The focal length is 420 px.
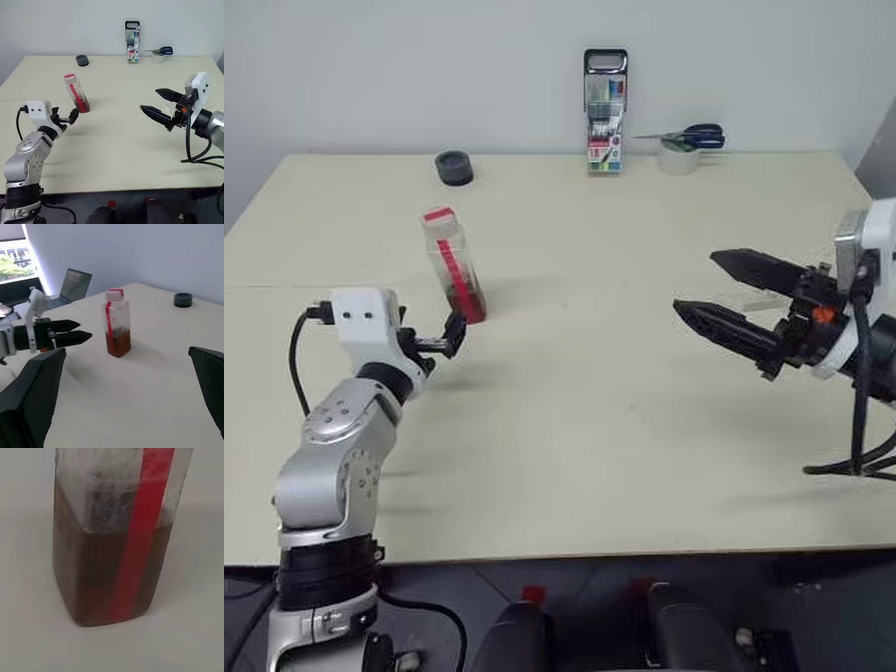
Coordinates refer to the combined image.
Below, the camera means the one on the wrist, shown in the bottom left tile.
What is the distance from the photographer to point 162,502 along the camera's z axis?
16.0 centimetres

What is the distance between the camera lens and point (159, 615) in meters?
0.21

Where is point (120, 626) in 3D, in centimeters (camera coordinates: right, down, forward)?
(0.4, 3.2, 20.2)

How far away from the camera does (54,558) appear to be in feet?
0.70

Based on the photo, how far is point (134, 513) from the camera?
0.525ft

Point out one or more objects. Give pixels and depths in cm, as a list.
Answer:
- bottle (119,482): 14.8 cm

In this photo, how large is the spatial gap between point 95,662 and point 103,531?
0.06 m

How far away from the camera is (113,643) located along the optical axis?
0.20 m

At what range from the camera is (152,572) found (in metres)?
0.19

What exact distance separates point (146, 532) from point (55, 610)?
6.6cm

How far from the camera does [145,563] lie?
18.0 cm

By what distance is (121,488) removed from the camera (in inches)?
5.92

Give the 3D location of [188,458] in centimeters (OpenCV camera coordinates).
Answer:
(2.8, -3.8, 15.3)
